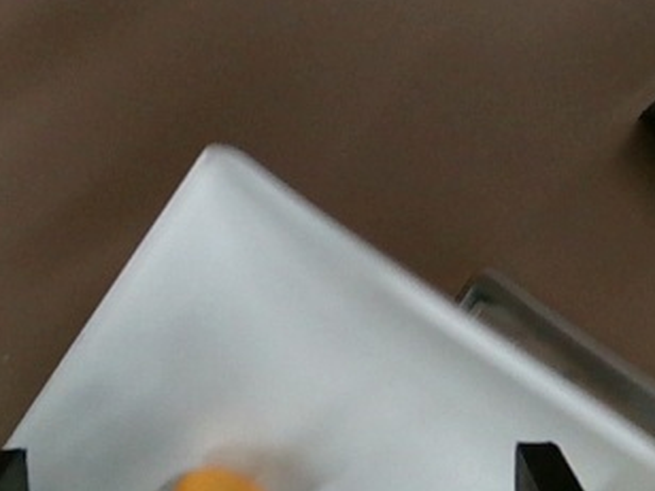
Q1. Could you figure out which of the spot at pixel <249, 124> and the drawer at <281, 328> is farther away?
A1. The spot at pixel <249, 124>

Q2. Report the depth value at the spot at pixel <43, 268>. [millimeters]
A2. 504 mm

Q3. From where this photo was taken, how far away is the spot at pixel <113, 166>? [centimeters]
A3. 49.3 cm

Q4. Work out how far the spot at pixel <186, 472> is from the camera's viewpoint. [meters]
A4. 0.317 m

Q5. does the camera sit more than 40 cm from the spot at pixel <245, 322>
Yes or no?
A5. No

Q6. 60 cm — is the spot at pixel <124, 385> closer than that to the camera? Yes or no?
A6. Yes

